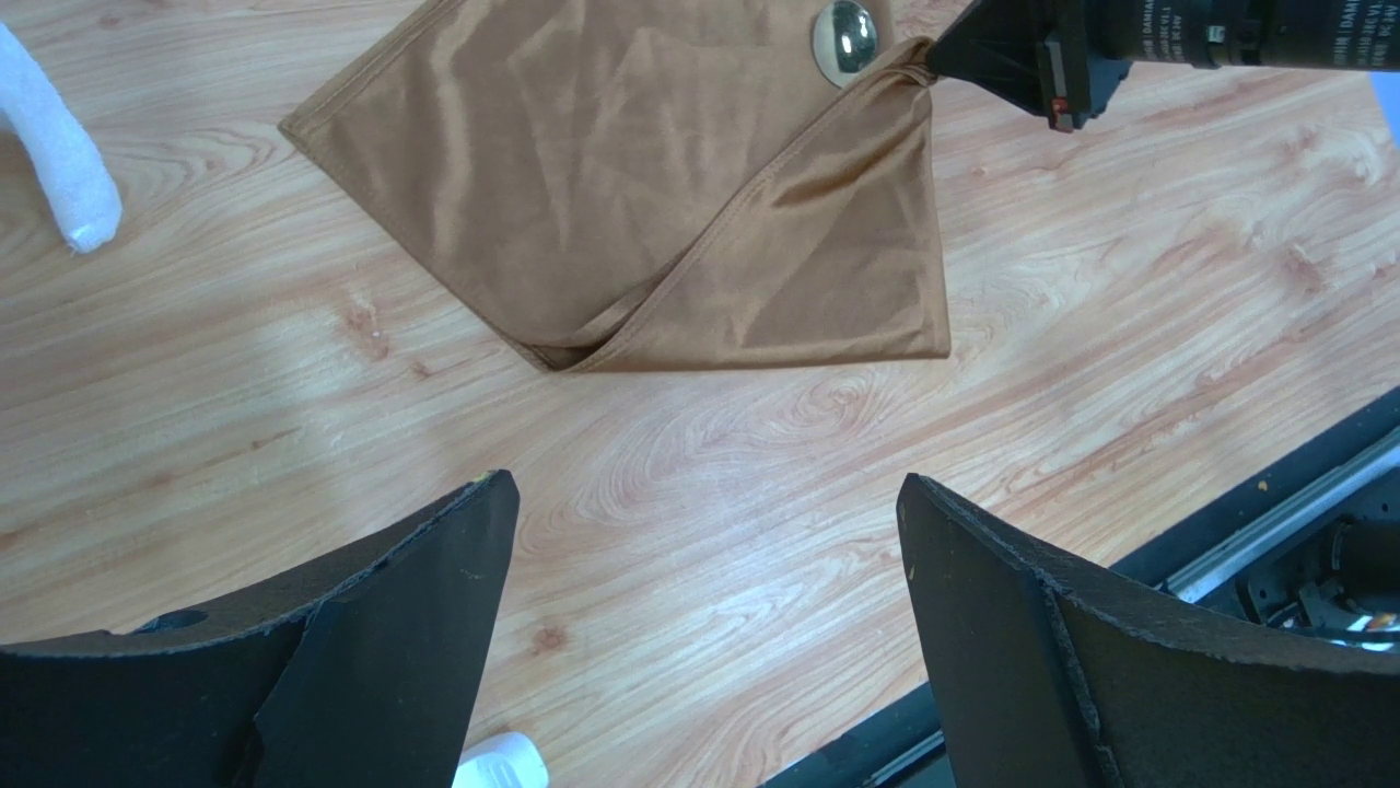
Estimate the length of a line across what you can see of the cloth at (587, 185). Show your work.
Physical size ≈ 32.7 cm
Edge pixels: (340, 185), (931, 185)
Size in pixels = 931 - 340 = 591 px
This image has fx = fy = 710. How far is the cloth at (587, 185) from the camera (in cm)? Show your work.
Distance = focal length × physical size / size in pixels = 710 × 32.7 / 591 = 39.3 cm
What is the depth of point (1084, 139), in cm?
47.7
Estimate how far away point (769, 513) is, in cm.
38.1
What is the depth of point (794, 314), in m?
0.397
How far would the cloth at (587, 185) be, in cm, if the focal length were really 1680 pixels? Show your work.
Distance = focal length × physical size / size in pixels = 1680 × 32.7 / 591 = 93.0 cm
